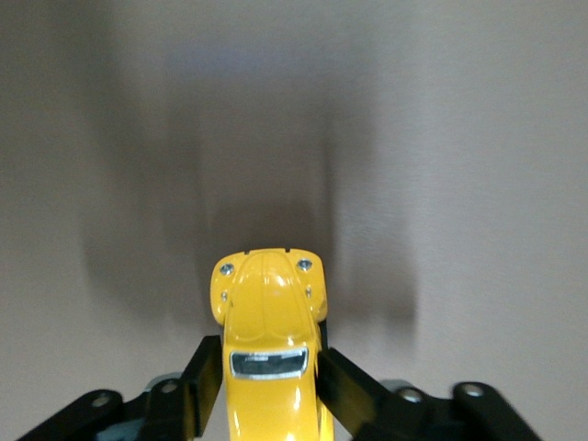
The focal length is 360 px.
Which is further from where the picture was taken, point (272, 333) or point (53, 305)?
point (53, 305)

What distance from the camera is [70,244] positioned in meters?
0.157

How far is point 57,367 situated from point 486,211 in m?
0.208

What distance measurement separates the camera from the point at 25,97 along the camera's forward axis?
14.5cm

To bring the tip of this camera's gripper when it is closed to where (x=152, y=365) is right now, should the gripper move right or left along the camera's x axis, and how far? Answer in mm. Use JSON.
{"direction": "left", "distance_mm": 57}

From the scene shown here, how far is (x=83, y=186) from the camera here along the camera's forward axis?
0.151 m

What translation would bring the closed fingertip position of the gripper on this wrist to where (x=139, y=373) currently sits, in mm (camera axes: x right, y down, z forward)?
(-64, 12, 3)

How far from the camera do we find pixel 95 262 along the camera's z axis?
158 mm

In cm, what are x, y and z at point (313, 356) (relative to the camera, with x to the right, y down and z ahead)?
(0.6, 4.7, 12.3)

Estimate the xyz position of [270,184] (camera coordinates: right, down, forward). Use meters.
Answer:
(-0.011, -0.016, 0.148)

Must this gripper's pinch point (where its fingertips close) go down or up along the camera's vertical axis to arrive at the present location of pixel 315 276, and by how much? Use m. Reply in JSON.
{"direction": "up", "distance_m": 0.039}

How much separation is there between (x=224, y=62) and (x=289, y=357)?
11.3 centimetres

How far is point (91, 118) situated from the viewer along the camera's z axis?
0.146 metres

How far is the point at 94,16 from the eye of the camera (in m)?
0.138

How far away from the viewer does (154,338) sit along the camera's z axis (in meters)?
0.163

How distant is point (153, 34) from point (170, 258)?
0.092m

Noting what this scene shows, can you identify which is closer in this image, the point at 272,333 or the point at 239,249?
the point at 272,333

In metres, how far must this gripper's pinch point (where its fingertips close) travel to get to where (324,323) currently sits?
0.029

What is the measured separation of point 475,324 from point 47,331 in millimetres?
196

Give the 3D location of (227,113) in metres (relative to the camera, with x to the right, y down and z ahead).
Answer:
(-0.028, -0.044, 0.143)

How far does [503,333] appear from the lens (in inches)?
6.13

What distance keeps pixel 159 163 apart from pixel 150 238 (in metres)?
0.033

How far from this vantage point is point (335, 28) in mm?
135

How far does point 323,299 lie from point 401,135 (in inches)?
2.82
